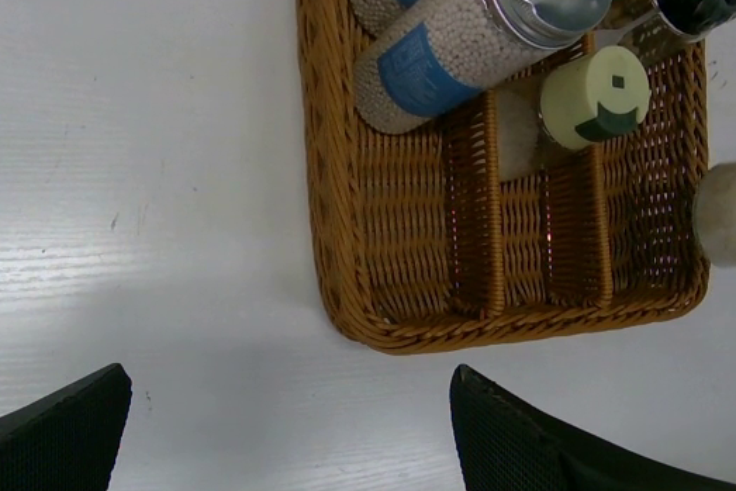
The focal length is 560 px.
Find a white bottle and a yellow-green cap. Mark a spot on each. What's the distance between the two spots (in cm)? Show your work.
White bottle: at (725, 214), depth: about 36.5 cm
Yellow-green cap: at (594, 100), depth: about 28.6 cm
Gap across the image: about 13.7 cm
Depth gap = 36.5 - 28.6 = 7.9 cm
Total distance = sqrt(gap across the image^2 + depth gap^2) = sqrt(13.7^2 + 7.9^2) = 15.8 cm
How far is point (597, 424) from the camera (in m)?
0.447
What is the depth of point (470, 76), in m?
0.271
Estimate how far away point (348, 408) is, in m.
0.366
